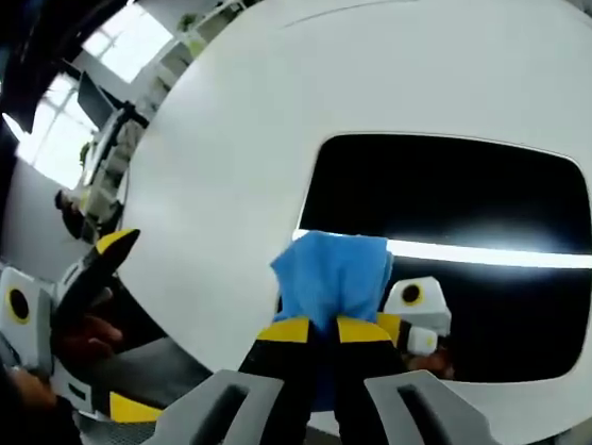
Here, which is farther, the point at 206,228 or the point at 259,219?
the point at 206,228

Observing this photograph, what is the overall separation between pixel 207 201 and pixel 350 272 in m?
0.18

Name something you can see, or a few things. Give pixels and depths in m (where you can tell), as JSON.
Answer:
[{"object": "mirror", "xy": [449, 244]}, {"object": "blue cleaning cloth", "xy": [332, 276], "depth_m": 0.112}]

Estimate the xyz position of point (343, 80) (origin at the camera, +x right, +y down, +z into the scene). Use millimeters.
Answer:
(49, -150, 199)

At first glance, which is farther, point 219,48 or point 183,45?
point 183,45

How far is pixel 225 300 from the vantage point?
18.2cm

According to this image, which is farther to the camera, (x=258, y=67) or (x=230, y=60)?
(x=230, y=60)

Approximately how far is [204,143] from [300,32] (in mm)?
264

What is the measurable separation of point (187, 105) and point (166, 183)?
0.21m

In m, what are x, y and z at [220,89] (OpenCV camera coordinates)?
(-0.141, -0.237, 0.338)

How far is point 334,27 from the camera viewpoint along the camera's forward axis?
25.6 cm

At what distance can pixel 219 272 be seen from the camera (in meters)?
0.20

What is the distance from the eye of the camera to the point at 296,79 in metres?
0.24

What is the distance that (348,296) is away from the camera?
0.353 feet

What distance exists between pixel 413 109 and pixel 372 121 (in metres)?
0.04

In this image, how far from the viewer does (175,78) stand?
321.3cm

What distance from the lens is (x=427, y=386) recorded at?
0.157 ft

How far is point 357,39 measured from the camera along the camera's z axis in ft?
0.71
